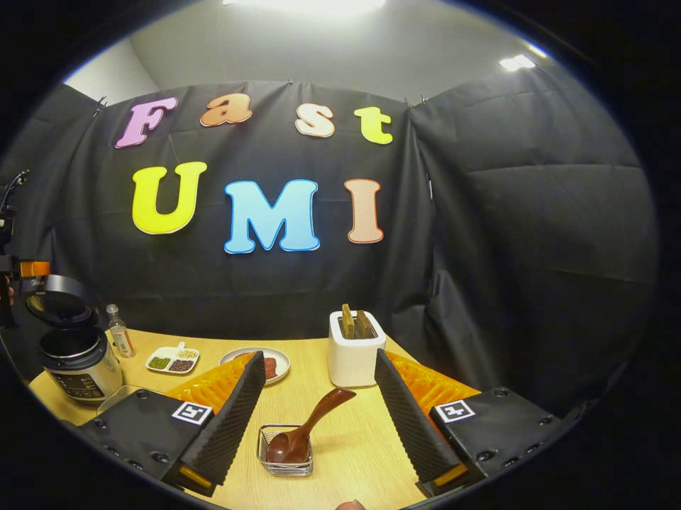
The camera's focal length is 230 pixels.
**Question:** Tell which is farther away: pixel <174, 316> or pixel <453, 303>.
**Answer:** Pixel <453, 303>.

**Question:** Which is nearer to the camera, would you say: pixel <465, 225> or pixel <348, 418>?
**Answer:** Pixel <348, 418>.

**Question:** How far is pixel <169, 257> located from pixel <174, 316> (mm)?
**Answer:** 269 mm.

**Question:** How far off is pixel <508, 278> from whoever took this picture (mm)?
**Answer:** 624 mm.

